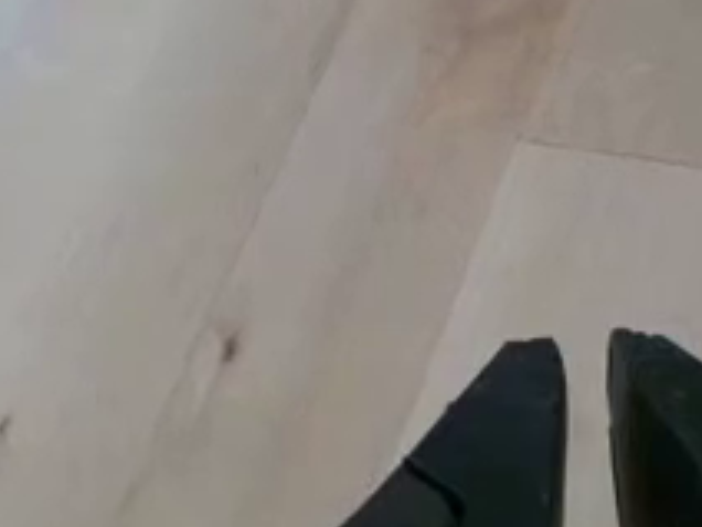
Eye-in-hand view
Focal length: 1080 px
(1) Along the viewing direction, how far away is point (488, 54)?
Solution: roughly 195 millimeters
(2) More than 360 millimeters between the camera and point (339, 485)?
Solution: no
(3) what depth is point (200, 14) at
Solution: roughly 240 millimeters
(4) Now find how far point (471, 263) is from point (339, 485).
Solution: roughly 42 millimeters
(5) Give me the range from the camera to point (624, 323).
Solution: roughly 161 millimeters
